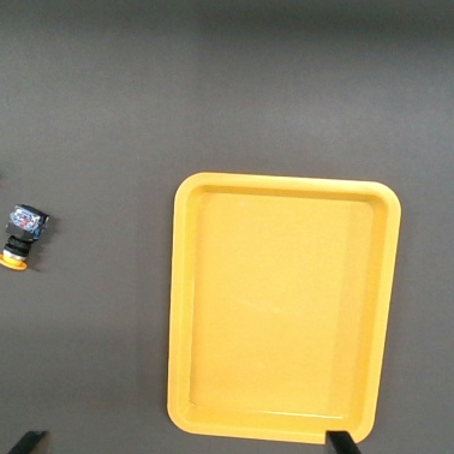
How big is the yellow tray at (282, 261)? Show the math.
Physical size ≈ 33.1 cm
Opposite edges: (274, 439), (289, 178)
Size in the image = √((289 - 274)² + (439 - 178)²) = 261 px
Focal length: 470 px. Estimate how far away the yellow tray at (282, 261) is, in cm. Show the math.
Depth = focal length × physical size / size in the image = 470 × 33.1 / 261 = 59.6 cm
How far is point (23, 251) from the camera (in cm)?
59.0
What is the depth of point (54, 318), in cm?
62.6
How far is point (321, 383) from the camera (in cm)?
61.0
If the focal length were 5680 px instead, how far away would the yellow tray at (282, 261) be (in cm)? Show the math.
Depth = focal length × physical size / size in the image = 5680 × 33.1 / 261 = 720.3 cm
